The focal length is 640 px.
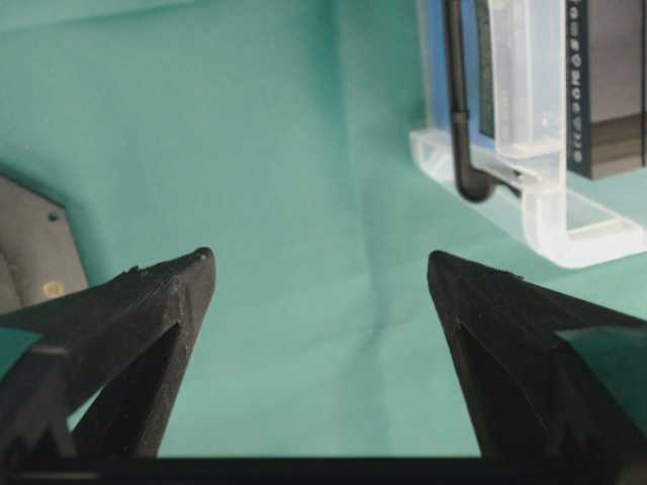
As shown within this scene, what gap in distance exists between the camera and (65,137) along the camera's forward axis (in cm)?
37.4

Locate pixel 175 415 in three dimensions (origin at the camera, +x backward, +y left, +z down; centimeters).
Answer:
(-45.6, 9.7, 12.6)

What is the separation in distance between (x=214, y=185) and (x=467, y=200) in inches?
6.20

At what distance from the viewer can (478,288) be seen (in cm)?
12.4

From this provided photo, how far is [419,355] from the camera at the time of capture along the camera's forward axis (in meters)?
0.49

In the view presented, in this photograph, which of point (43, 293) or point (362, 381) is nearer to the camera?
point (43, 293)

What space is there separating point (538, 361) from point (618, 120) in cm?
27.8

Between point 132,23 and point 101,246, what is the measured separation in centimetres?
13.5

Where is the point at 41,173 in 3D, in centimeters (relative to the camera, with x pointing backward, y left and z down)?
(-37.7, 15.9, -3.8)

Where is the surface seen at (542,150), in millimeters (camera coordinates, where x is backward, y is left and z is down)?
(-273, -98, -37)

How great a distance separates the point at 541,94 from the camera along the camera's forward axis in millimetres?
265

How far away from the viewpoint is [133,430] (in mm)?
126

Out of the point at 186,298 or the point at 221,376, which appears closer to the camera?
the point at 186,298

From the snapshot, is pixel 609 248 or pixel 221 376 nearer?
pixel 609 248

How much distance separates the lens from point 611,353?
91 millimetres

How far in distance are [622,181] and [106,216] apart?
0.30 metres

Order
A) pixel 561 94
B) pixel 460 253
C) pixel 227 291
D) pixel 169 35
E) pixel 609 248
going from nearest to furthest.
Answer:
pixel 561 94, pixel 609 248, pixel 169 35, pixel 227 291, pixel 460 253

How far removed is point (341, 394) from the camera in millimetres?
486

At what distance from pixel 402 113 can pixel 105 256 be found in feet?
0.69

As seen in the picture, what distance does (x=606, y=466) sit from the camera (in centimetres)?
8.4

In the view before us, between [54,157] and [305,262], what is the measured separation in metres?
0.17

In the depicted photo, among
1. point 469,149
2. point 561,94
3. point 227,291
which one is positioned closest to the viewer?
point 561,94

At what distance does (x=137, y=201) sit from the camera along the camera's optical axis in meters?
0.40
